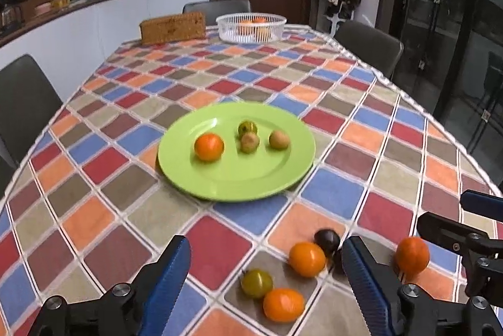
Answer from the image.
Prompt: Considering only width, is the small orange at x=210, y=146 too wide to pass between fingers opened to 0.07 metres?
Response: No.

Prompt: Moving the white basket at x=233, y=27 so it sits at the small orange at x=210, y=146: farther from the camera, or closer to the camera?
Response: closer

Prompt: would the wicker box at x=177, y=27 travel farther from the camera or closer to it on its way to the green plate at x=240, y=176?
Response: closer

Prompt: quick one: in the image, would the green plate at x=240, y=176 go down or up to get to the white basket at x=233, y=27?
Response: up

Prompt: Tell me whether the small orange at x=210, y=146 needs to go down or up in the image to reach the white basket at x=233, y=27.
Response: up

